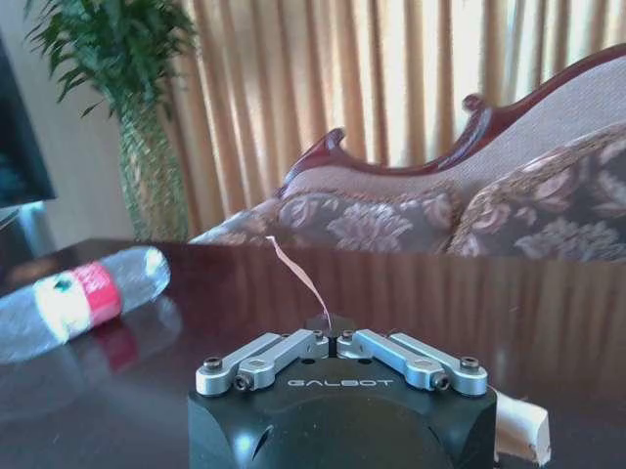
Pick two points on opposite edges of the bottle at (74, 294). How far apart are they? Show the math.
Real size: about 6.1 cm
Endpoints: (64, 271), (90, 327)
Apparent size = sqrt((90 - 64)^2 + (327 - 271)^2) = 62 px
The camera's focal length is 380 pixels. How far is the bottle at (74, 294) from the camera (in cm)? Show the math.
Depth = focal length * real size / apparent size = 380 * 6.1 / 62 = 37.4 cm
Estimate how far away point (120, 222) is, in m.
2.806
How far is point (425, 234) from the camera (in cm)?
138.2
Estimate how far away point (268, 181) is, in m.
2.555
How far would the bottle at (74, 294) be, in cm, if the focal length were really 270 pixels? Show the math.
Depth = focal length * real size / apparent size = 270 * 6.1 / 62 = 26.6 cm
